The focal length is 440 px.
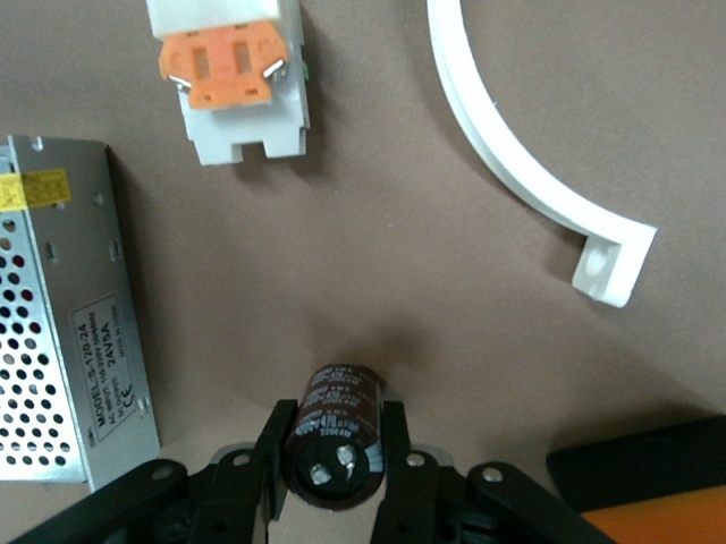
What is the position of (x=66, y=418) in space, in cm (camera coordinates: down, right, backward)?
(4.5, -9.5, -13.7)

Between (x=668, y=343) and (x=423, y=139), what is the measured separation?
0.111 meters

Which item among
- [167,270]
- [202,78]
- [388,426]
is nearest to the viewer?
[202,78]

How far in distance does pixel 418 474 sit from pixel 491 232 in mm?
81

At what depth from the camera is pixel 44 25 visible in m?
0.147

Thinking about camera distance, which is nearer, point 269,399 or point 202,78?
point 202,78

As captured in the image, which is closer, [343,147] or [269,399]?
[343,147]

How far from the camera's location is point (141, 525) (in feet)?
0.325

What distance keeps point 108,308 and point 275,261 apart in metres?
0.059

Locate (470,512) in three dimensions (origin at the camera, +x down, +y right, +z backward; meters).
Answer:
(0.057, 0.025, -0.106)

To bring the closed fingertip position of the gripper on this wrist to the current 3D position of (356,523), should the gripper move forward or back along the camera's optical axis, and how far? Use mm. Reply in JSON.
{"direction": "forward", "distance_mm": 20}

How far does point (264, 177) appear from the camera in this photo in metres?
0.151

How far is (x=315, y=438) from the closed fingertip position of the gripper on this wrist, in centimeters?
4.4

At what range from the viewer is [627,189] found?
0.464 ft

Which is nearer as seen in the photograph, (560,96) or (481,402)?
(560,96)

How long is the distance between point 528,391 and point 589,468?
3.3 cm

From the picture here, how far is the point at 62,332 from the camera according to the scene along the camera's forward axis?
133 mm

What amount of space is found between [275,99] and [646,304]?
138 millimetres

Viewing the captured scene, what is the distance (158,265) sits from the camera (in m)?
0.162

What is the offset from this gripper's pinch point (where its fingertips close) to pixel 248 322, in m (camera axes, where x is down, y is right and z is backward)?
(-0.045, -0.034, -0.001)

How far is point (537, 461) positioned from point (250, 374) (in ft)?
0.382

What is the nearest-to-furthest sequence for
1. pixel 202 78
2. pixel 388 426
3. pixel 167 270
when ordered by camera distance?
pixel 202 78 < pixel 388 426 < pixel 167 270

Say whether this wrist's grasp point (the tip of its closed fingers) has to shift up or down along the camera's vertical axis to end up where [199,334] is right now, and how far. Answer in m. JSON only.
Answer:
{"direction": "up", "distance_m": 0.040}

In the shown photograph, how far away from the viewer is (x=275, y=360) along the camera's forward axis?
6.63 inches

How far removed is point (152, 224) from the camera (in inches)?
6.26

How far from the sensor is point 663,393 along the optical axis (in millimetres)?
157

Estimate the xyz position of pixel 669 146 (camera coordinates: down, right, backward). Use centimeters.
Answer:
(-4.1, 9.5, -13.7)
